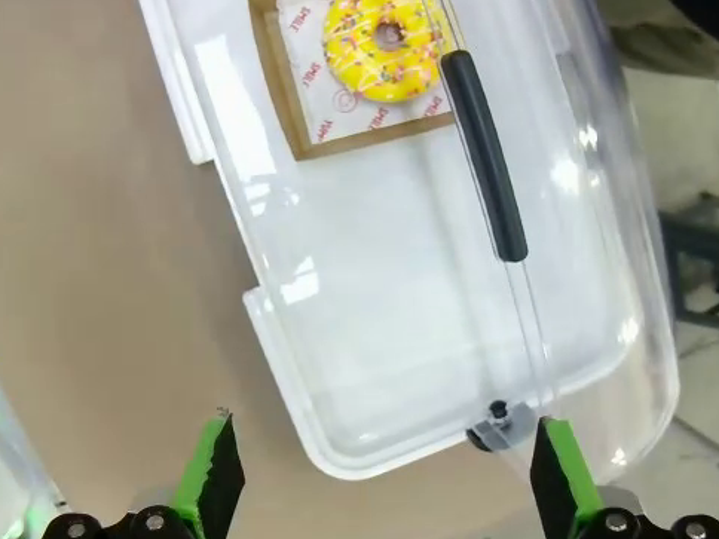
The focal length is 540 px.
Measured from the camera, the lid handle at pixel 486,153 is 0.21 meters away.
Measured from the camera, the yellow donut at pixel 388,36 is 0.36 meters away.
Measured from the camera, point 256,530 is 0.44 meters away.
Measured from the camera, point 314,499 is 0.45 meters away.
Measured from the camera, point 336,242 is 0.41 meters away.
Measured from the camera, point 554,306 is 0.44 meters away.
